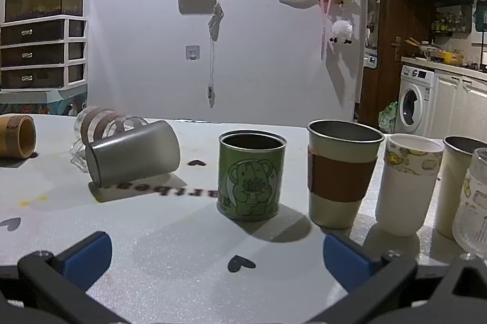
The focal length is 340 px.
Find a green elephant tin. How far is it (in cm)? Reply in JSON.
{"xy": [252, 181], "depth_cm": 34.1}
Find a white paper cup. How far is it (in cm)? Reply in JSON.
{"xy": [409, 184], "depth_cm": 29.0}
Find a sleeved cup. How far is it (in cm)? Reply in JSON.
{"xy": [343, 179], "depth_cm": 31.3}
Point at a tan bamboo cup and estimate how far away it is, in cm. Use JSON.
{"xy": [1, 137], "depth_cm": 45.9}
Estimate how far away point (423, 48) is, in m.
2.637
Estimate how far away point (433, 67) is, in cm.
227.2
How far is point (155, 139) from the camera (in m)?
0.426
